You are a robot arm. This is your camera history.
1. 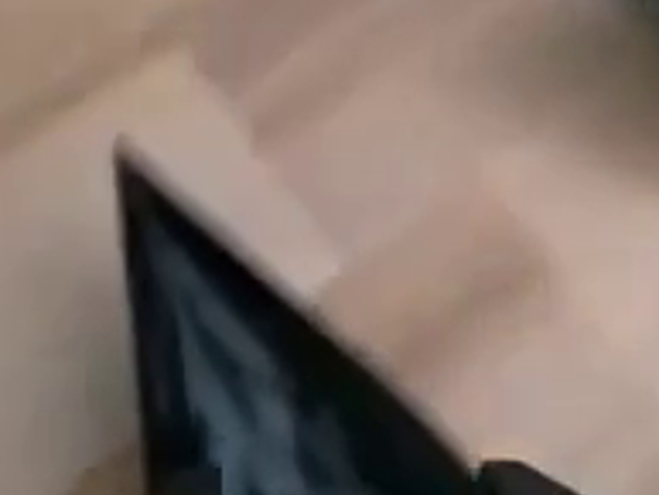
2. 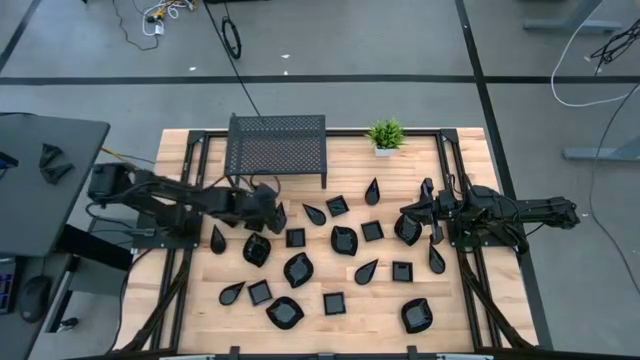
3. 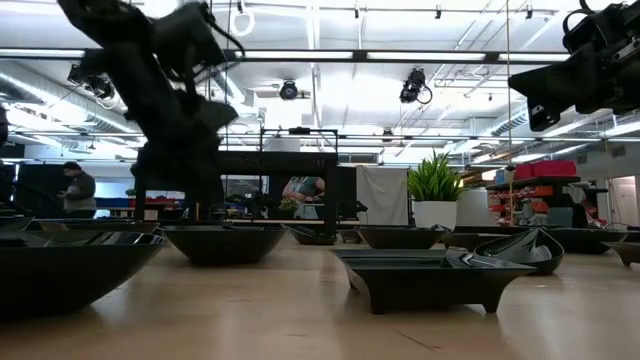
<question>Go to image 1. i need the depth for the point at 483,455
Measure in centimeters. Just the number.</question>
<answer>15.8</answer>
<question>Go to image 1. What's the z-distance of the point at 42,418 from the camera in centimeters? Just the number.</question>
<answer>14.1</answer>
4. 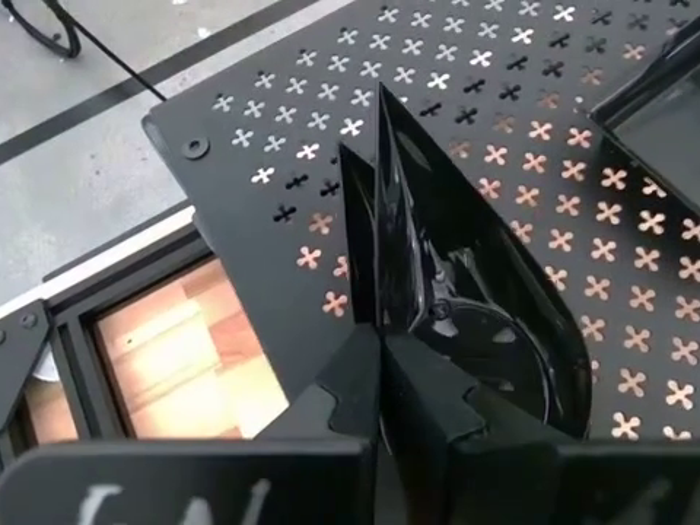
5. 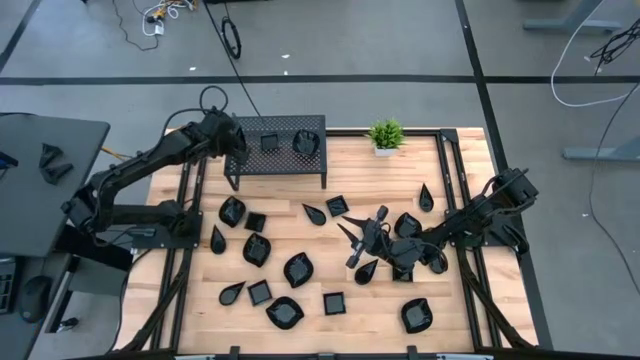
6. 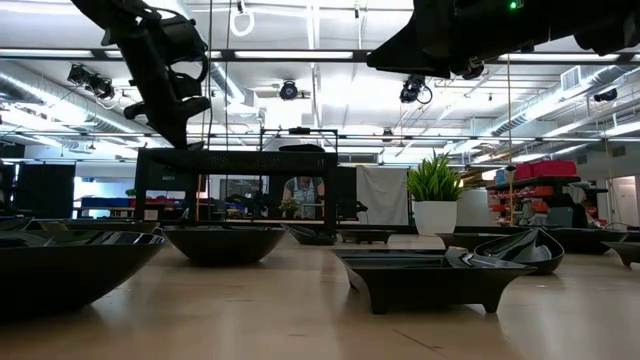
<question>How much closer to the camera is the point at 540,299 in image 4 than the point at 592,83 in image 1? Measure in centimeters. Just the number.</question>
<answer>6.0</answer>
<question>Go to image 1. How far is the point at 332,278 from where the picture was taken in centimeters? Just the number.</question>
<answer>15.8</answer>
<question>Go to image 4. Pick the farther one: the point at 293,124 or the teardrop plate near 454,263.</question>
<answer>point at 293,124</answer>
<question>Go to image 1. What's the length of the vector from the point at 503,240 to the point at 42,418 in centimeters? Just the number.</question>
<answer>7.2</answer>
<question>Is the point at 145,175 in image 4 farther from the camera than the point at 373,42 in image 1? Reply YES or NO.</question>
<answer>YES</answer>
